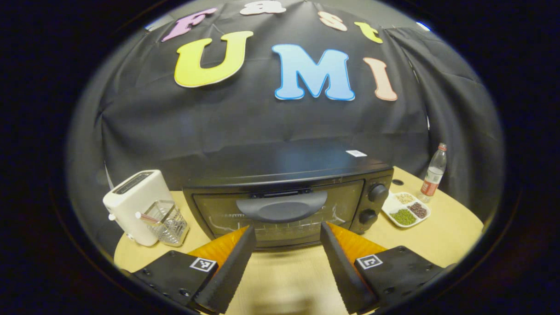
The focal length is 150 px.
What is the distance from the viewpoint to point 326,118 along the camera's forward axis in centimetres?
58.7

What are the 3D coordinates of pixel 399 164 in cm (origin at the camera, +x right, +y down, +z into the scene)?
(72.7, 4.3, 67.8)

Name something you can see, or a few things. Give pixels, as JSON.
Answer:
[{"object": "wooden table", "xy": [430, 240]}, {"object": "white sticker", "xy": [355, 153]}]

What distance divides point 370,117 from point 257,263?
77.8 centimetres

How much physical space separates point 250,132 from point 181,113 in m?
0.310

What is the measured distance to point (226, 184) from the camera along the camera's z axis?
168 millimetres

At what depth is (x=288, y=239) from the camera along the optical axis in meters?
0.210

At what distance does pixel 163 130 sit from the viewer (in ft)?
1.553

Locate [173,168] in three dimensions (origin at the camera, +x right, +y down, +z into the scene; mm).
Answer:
(-471, 50, 527)

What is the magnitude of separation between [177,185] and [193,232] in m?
0.373

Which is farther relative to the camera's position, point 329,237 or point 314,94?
point 314,94

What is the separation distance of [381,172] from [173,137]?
2.242ft

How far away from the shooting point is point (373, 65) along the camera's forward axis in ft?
1.817

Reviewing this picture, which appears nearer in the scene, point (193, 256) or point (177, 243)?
point (193, 256)

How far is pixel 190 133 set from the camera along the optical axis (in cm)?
50.9

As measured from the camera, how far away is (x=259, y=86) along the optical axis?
0.515 m

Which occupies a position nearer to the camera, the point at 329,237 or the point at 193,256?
the point at 193,256

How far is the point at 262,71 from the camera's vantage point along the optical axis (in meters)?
0.502
